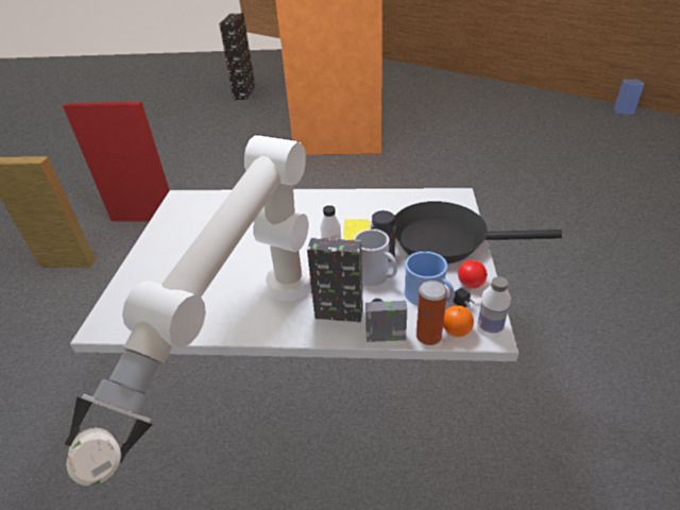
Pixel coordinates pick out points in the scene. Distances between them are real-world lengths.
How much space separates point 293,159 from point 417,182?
2.043m

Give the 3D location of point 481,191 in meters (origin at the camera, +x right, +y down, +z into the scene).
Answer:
(0.811, -0.361, 2.749)

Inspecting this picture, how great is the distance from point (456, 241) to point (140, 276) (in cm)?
79.3

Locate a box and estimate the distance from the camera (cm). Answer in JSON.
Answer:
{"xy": [336, 278], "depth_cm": 96.0}

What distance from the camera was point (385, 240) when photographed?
1103mm

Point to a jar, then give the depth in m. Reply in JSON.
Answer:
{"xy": [92, 457], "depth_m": 0.603}

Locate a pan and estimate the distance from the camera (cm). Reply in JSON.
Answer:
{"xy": [452, 231], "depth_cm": 126.2}

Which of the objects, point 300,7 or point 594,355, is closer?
point 594,355

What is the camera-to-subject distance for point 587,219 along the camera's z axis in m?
2.490

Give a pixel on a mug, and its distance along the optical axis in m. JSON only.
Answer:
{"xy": [376, 257], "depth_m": 1.066}

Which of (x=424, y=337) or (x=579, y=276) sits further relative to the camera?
(x=579, y=276)

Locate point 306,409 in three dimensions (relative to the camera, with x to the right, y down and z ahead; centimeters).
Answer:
(-11.8, 54.4, 169.2)

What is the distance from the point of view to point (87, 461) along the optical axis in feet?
1.967

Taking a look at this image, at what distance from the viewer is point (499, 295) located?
91.7 centimetres

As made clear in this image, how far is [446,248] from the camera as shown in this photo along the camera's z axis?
47.52 inches

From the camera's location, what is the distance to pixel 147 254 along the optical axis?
125.5 centimetres

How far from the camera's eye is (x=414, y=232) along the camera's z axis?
126.6 centimetres

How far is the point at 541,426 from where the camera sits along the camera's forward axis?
159.7cm

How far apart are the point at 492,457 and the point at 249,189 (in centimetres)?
119.7

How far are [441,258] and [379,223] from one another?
16.2 centimetres
